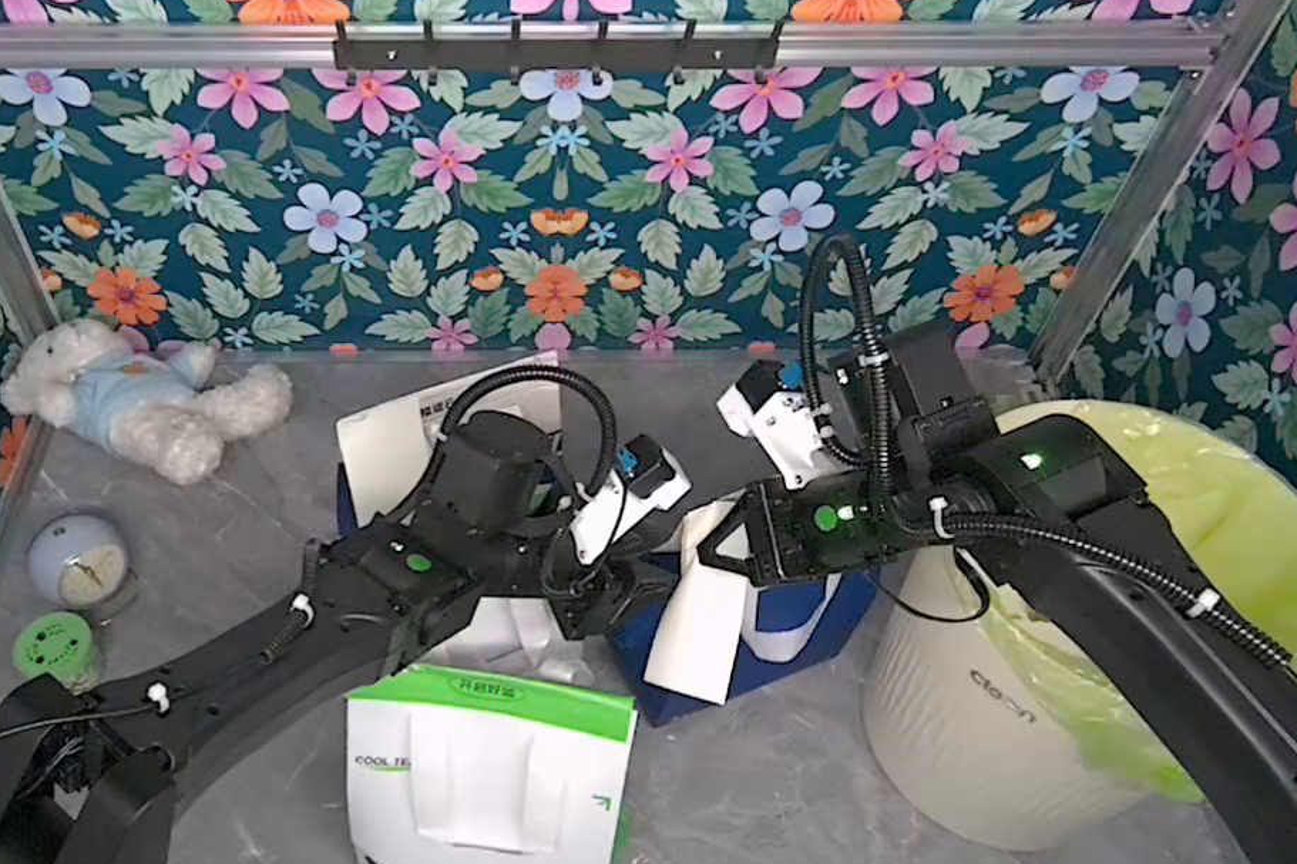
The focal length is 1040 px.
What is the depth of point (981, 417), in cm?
58.0
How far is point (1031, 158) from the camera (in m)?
1.06
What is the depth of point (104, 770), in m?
0.48
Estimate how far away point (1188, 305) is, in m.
1.03
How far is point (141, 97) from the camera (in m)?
1.01
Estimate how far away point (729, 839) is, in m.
0.88
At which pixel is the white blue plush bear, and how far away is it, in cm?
(161, 412), 104.1 cm
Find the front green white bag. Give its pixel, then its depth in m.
(491, 767), 0.724 m
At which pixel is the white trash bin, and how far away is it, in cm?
(958, 705), 71.0 cm
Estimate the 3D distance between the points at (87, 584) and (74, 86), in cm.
47.3
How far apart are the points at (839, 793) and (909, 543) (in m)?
0.39
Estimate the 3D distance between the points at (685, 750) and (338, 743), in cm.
34.6
